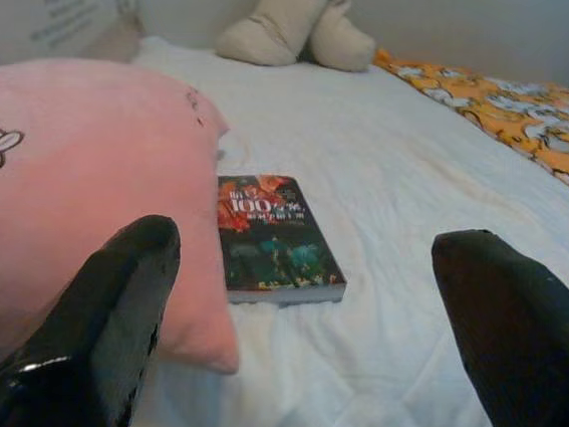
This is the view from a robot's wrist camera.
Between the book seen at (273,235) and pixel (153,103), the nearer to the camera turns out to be pixel (153,103).
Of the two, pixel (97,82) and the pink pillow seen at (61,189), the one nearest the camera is the pink pillow seen at (61,189).
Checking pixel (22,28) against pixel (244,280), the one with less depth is pixel (244,280).
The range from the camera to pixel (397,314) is 0.377m.
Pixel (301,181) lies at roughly 0.568m from the camera.
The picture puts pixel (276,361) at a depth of 0.320m.
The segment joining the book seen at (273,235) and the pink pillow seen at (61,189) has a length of 0.226m.
